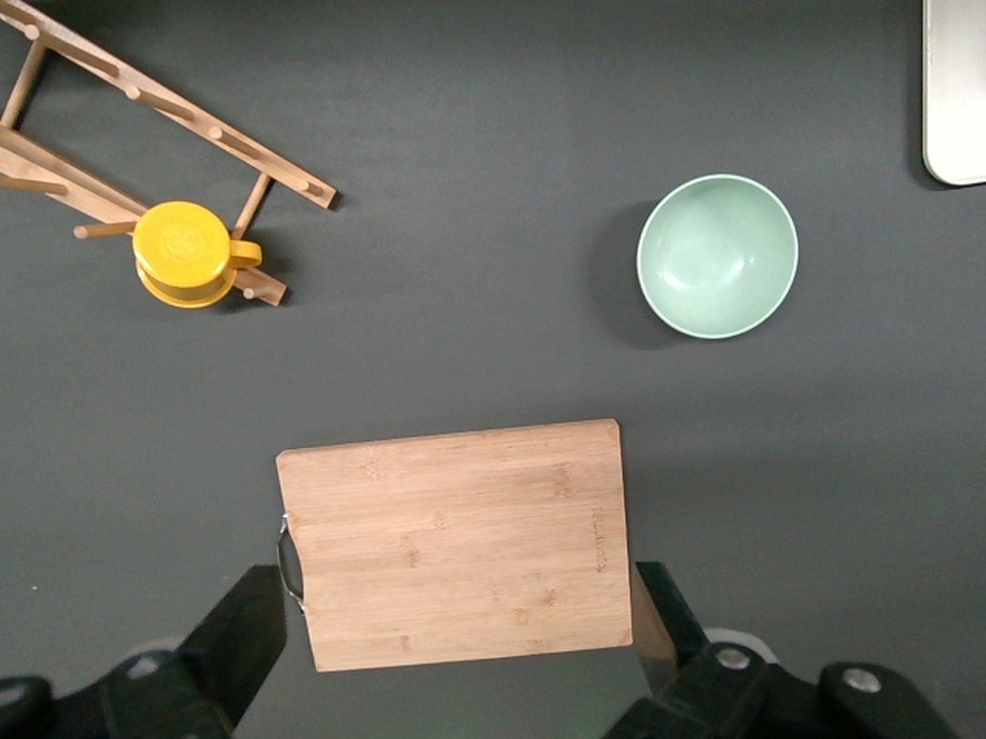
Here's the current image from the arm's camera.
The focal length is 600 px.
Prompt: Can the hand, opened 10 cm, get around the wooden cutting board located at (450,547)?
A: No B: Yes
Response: A

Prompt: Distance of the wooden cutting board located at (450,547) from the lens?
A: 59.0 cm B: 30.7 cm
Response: A

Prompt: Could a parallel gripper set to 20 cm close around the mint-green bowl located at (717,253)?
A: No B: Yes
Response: B

